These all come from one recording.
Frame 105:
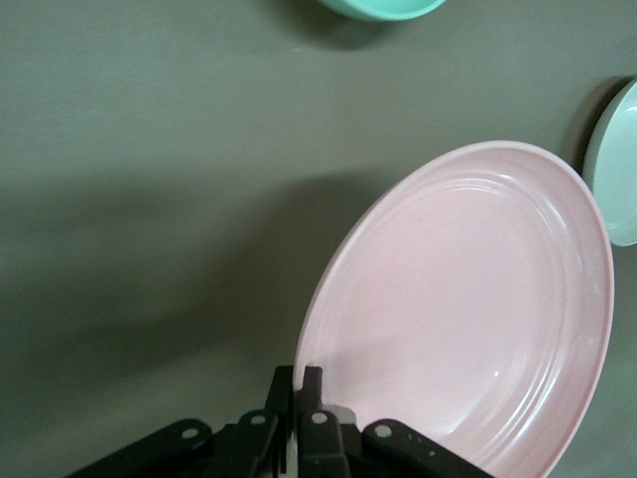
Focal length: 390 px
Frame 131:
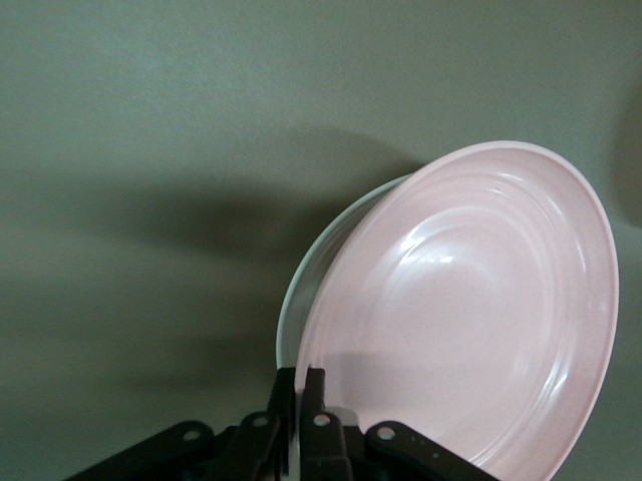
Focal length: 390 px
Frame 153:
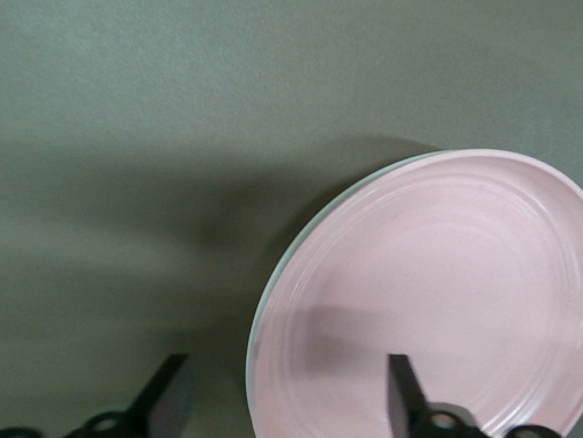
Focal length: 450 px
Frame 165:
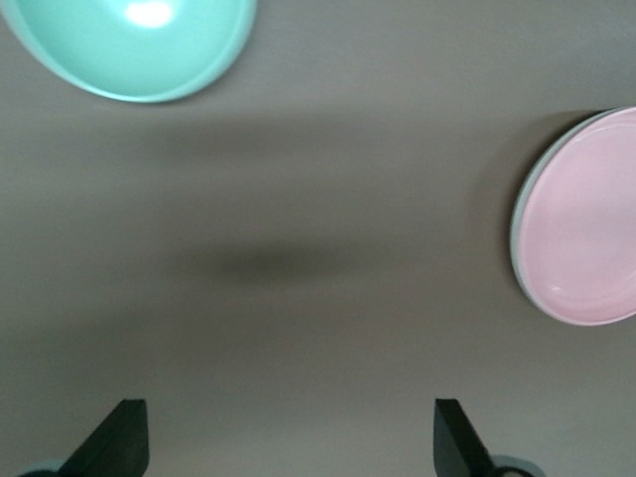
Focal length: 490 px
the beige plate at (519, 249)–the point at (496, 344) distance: 11 centimeters.
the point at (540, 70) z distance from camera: 39 centimeters.
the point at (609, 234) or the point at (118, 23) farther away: The point at (609, 234).
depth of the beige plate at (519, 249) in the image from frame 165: 41 centimeters.
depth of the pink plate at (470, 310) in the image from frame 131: 19 centimeters.
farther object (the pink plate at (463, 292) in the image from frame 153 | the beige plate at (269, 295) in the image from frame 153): The pink plate.
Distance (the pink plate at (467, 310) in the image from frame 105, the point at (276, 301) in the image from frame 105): 15 centimeters.
